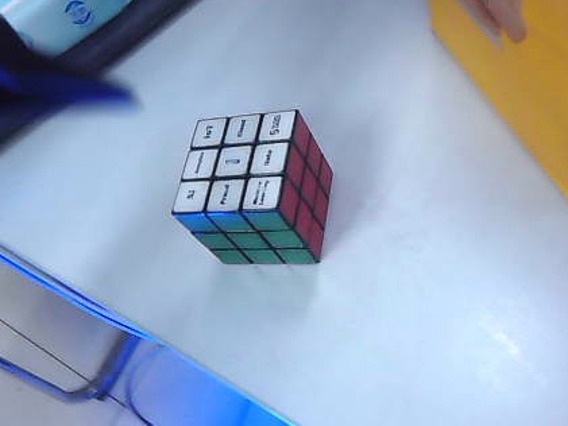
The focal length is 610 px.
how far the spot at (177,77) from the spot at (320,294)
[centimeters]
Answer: around 21.2 cm
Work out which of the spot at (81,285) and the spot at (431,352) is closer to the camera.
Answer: the spot at (431,352)
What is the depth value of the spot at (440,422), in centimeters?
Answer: around 26.0 cm
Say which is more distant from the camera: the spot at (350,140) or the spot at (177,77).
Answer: the spot at (177,77)
